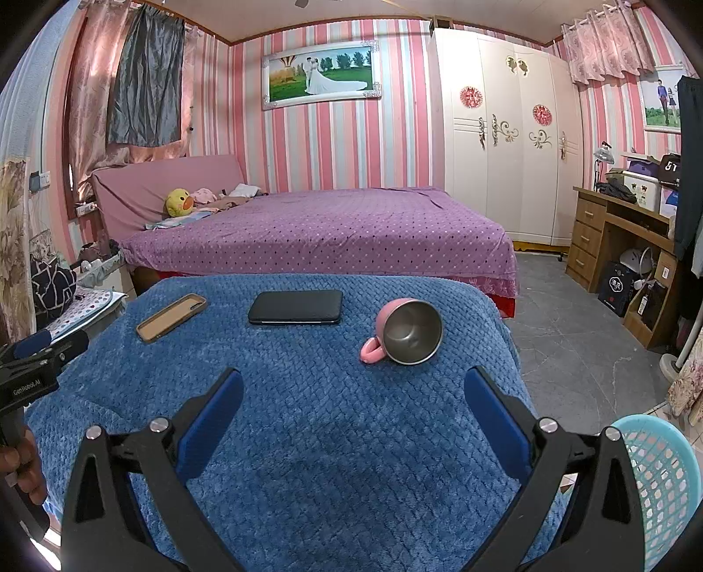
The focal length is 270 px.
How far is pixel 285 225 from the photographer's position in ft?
3.784

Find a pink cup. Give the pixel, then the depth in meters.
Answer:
(407, 332), 0.348 meters

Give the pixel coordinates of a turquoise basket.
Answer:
(659, 493)

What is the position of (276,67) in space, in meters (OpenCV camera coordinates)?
(-0.866, -2.518, 2.230)

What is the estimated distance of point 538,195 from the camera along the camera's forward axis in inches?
78.70

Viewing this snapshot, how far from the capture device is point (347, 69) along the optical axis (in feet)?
7.249

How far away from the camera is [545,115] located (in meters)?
1.653

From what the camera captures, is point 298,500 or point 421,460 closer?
point 298,500

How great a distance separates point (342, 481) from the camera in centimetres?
18.9

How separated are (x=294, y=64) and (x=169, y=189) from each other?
1.975 metres

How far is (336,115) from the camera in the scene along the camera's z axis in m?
2.479

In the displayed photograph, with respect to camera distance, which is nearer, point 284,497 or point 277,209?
point 284,497

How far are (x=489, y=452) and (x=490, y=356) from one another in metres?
0.144

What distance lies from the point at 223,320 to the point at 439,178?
2421 mm

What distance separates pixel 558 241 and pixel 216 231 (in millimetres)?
2896

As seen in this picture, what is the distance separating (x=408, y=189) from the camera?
93.42 inches

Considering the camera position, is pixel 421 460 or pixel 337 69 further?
pixel 337 69

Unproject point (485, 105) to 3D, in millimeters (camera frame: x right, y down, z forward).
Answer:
(1158, -1600, 1755)

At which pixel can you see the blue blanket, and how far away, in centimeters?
(308, 440), 23.1 centimeters

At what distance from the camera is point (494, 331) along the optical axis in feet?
1.213
